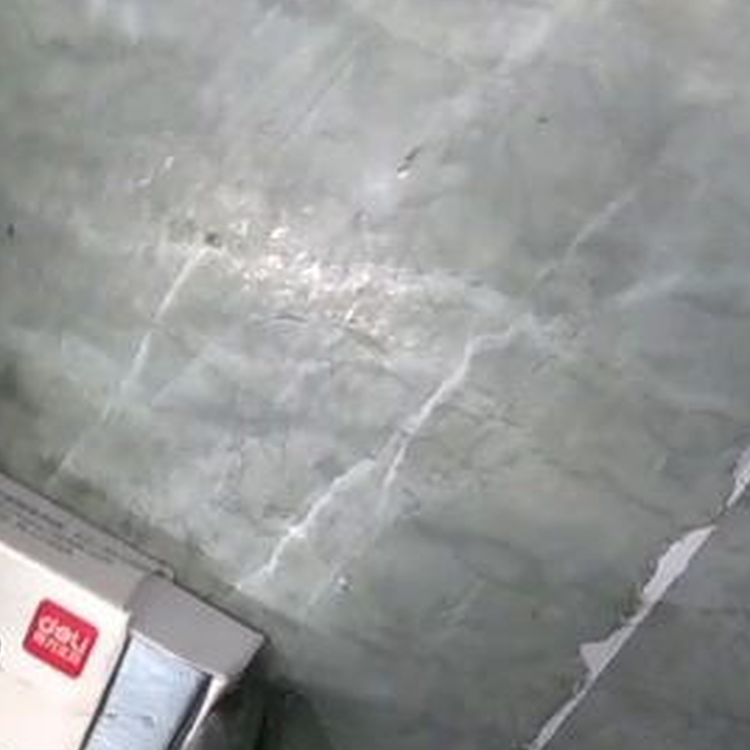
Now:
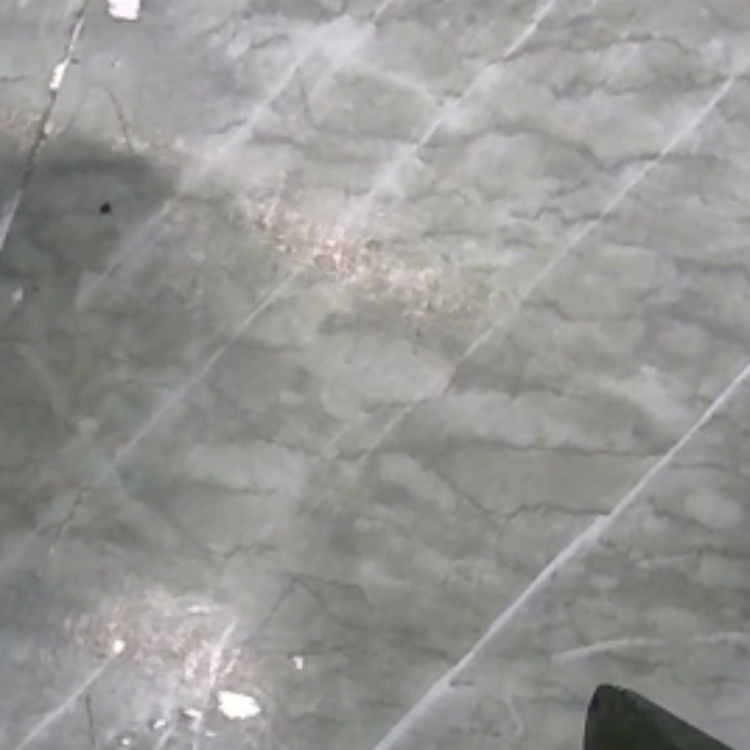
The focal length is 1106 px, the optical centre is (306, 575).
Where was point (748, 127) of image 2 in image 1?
out of view
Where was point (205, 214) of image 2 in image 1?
out of view
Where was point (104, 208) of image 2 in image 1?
out of view
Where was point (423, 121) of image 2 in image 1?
out of view
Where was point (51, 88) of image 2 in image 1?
out of view
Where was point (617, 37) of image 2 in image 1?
out of view
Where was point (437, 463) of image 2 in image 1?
out of view
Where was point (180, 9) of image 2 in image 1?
out of view
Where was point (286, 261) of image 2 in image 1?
out of view
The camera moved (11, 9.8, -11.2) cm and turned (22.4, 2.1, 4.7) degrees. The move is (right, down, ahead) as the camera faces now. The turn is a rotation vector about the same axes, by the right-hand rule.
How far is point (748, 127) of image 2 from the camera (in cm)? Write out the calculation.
In image 1: out of view, so can't triangulate
Depth by eye: about 19.5 cm
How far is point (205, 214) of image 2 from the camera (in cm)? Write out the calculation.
In image 1: out of view, so can't triangulate
Depth by eye: about 21.9 cm
